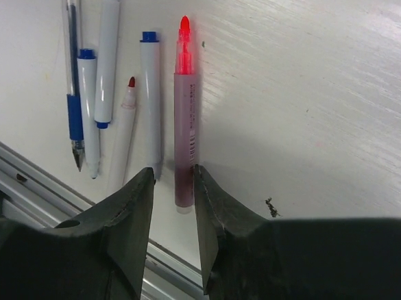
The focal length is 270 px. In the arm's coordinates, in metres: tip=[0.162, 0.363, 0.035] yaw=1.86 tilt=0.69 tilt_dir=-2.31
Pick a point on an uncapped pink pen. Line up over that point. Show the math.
Uncapped pink pen: at (186, 122)
Going straight down, the gripper lands at: (174, 171)
Error right in the picture ≈ 0.008 m
Error up in the picture ≈ 0.029 m
Picture right, in the arm's axes = (cos(yaw), sin(yaw)) = (cos(1.86), sin(1.86)) = (-0.285, 0.958)
Picture up, in the arm's axes = (-sin(yaw), cos(yaw)) = (-0.958, -0.285)
Move = error right × picture right + error up × picture up = 0.008 × (-0.285, 0.958) + 0.029 × (-0.958, -0.285) = (-0.030, -0.001) m
Goal = tip + move = (0.162, 0.363) + (-0.030, -0.001) = (0.132, 0.362) m
Distance to move = √((-0.030)² + (-0.001)²) = 0.030 m
Lined up before the move (within 0.02 m)? 0.030 ≥ 0.02, so no
